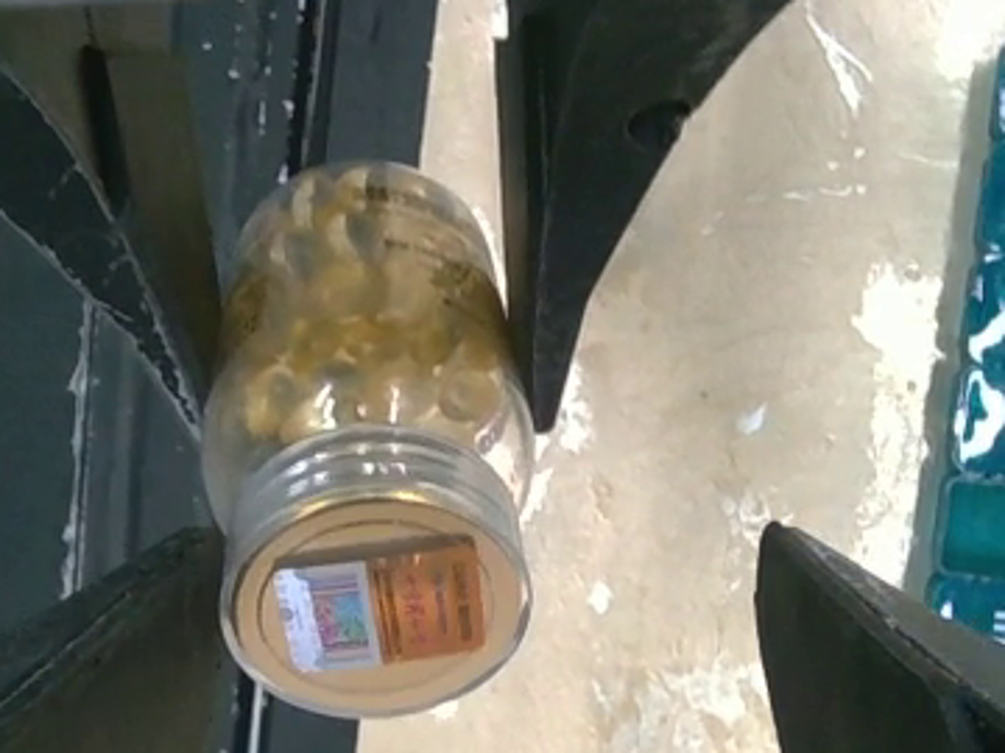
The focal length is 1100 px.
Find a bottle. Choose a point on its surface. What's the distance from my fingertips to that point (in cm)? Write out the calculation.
Where the fingertips would meet: pixel (491, 551), depth ~ 14.9 cm
Bottle: pixel (364, 436), depth ~ 14.2 cm
Ahead = object depth - fingertip depth = 14.2 - 14.9 = -0.7 cm
Right of the fingertips ~ -1.6 cm
Down from the fingertips ~ -1.6 cm
Distance = sqrt(ahead**2 + right**2 + down**2) = sqrt((-0.7)**2 + (-1.6)**2 + (-1.6)**2) = 2.4 cm
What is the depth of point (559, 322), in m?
0.166
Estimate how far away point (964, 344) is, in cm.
29.1
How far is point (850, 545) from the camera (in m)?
0.317
